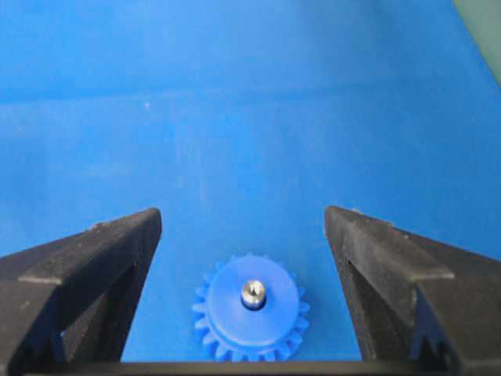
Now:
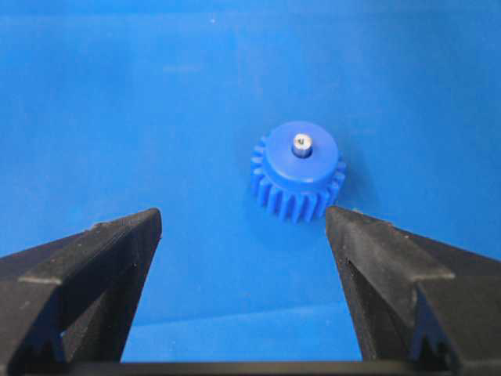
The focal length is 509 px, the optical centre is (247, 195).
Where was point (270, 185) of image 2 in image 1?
[217, 341]
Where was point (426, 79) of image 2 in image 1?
[397, 167]
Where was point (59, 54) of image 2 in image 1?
out of view
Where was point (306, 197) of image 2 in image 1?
[262, 355]
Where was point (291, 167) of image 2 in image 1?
[241, 325]
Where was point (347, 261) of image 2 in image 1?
on the gripper
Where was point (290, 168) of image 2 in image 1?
[240, 326]
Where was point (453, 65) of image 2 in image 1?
[427, 147]
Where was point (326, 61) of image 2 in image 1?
[281, 151]
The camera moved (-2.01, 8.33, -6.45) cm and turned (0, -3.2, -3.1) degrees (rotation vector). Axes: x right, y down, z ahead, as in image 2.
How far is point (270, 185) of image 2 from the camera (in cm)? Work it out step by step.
Same point in image 1: (217, 341)
Lens distortion: small
With the camera's turn undone = (217, 341) rotated by (0, 3.2, 3.1) degrees = (238, 340)
Disparity in y = 340 - 185 = 155 px
Pixels from centre = 340 - 195 = 145 px
Depth = (focal length × move down - pixels from centre × move ahead) / disparity = (509 × 8.33 - 145 × (-6.45)) / 155 = (4239.97 - (-935.25)) / 155 = 5175.22 / 155 = 33.4 cm
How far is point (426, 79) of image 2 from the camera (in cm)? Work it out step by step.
Same point in image 1: (397, 167)
Lens distortion: small
With the camera's turn undone = (397, 167) rotated by (0, 3.2, 3.1) degrees = (430, 176)
Disparity in y = 176 - 79 = 97 px
Pixels from centre = 176 - 195 = -19 px
Depth = (focal length × move down - pixels from centre × move ahead) / disparity = (509 × 8.33 - (-19) × (-6.45)) / 97 = (4239.97 - 122.55) / 97 = 4117.42 / 97 = 42.4 cm
